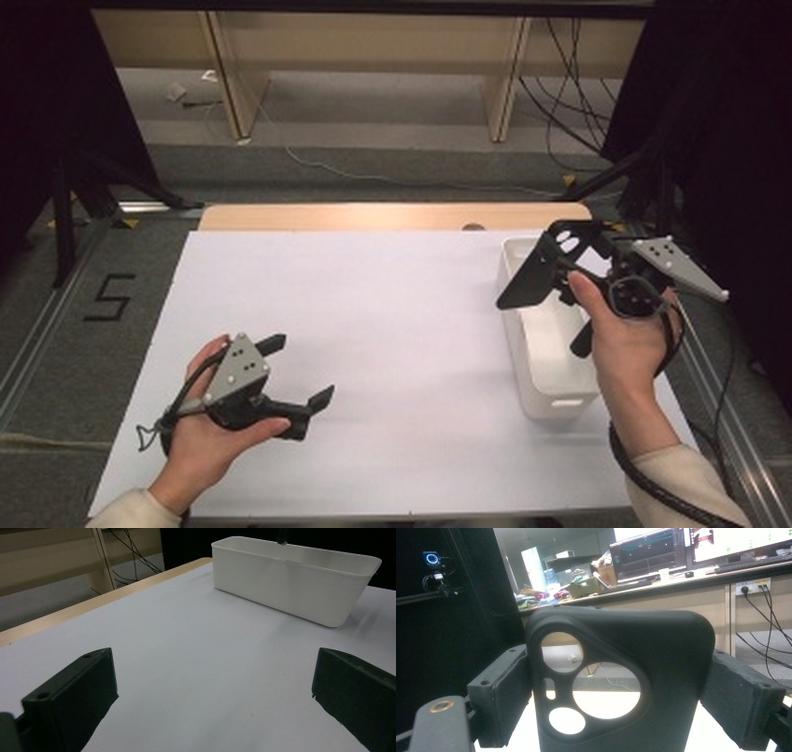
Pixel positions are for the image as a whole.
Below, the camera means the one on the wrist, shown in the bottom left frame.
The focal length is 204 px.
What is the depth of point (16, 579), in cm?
123.6
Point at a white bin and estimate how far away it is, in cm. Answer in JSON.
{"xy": [299, 584], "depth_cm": 32.8}
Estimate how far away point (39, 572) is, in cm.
130.1
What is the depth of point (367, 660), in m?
0.281
